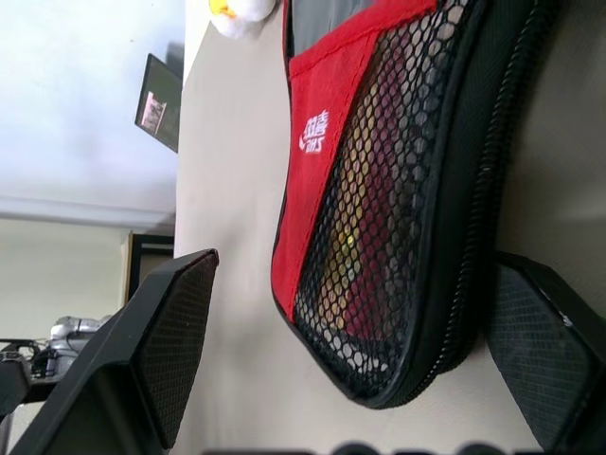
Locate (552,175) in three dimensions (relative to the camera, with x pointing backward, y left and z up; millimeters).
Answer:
(-82, -57, 11)

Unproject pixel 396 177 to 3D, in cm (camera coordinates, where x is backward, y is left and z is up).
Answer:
(-9.7, -2.5, 1.3)

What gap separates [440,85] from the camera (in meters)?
0.085

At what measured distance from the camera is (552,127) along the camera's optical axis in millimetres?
82

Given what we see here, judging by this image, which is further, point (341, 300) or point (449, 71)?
point (341, 300)

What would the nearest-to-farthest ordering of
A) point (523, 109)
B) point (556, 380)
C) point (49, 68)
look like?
point (556, 380) < point (523, 109) < point (49, 68)

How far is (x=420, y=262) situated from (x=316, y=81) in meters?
0.104

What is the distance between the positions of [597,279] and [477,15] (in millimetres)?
63

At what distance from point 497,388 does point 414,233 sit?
0.132 ft

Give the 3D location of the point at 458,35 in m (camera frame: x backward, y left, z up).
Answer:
(-0.082, -0.036, 0.042)

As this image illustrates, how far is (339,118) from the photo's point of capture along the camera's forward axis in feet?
0.446

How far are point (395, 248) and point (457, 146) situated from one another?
0.028 metres

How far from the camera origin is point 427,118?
0.087 m

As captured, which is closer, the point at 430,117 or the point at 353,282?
the point at 430,117

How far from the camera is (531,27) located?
7.8 cm

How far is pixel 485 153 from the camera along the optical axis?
0.081 metres

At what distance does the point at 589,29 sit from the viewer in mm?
77

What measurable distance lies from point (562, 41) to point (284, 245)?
0.124 metres

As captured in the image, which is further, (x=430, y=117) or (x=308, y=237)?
(x=308, y=237)

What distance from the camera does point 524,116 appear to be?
8.7 cm

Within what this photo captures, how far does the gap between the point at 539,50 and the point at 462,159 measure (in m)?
0.030

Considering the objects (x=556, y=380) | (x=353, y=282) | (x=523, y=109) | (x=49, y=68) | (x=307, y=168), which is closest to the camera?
(x=556, y=380)

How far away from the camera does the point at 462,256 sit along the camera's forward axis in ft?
0.270
